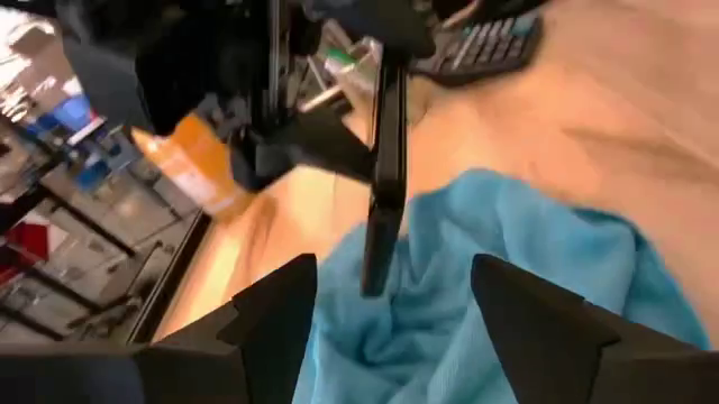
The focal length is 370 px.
Q1. Relative to the gripper's current aim, how far over and up or down is the microfiber cloth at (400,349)? Roughly is fine.
A1. Right by 1 inch; down by 5 inches

Q2. Forward distance along the gripper's axis, fingertips to the microfiber cloth? Roughly is fine.
A2. 4 inches

